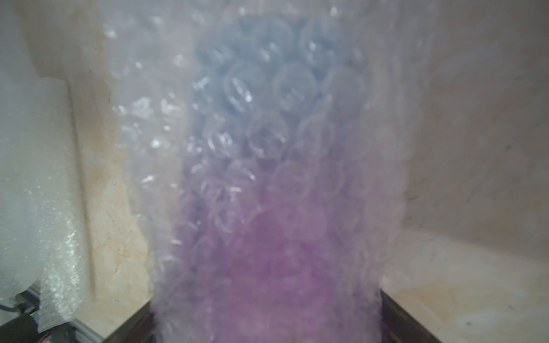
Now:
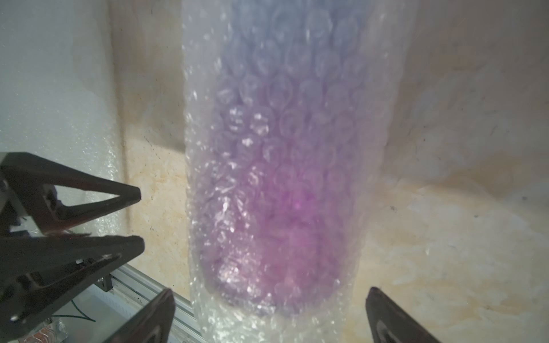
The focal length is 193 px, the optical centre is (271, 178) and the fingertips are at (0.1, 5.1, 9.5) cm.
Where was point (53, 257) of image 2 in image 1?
out of view
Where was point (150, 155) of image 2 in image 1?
[113, 230]
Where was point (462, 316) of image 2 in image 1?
out of view
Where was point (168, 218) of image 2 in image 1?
[133, 293]
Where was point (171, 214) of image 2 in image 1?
[135, 289]
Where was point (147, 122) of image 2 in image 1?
[108, 199]
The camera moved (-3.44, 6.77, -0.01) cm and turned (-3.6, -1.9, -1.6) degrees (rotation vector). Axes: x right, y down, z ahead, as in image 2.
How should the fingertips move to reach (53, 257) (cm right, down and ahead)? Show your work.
Match in image 1: out of view, so can't triangulate
Depth by eye ≈ 10.4 cm
Right of the camera ≈ -11.8 cm
Down from the camera ≈ 4.0 cm
Offset = (right, down, depth) - fingertips = (-11.8, 4.0, 10.4) - (0.1, 5.1, 9.5) = (-11.9, -1.1, 0.9) cm
If I closed now, would that point be between the fingertips? no
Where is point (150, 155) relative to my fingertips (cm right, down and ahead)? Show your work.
Match in image 1: (113, 230)
Lens distortion: small, but non-square pixels can throw off triangulation
Depth by eye ≈ 25.4 cm
Right of the camera ≈ -16.0 cm
Down from the camera ≈ -2.8 cm
Offset = (right, down, depth) - fingertips = (-16.0, -2.8, 25.4) - (0.1, 5.1, 9.5) = (-16.1, -7.9, 15.9) cm
If I closed now, would that point be between the fingertips? no
